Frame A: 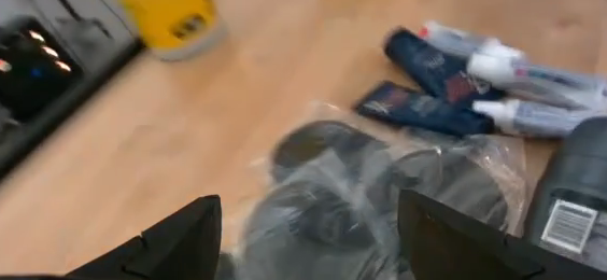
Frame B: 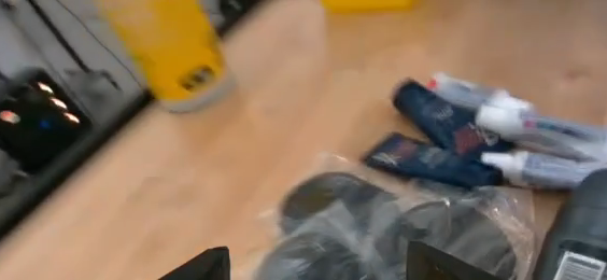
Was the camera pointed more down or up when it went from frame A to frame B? Up.
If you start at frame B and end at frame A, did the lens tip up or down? Down.
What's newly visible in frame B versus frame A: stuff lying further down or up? Up.
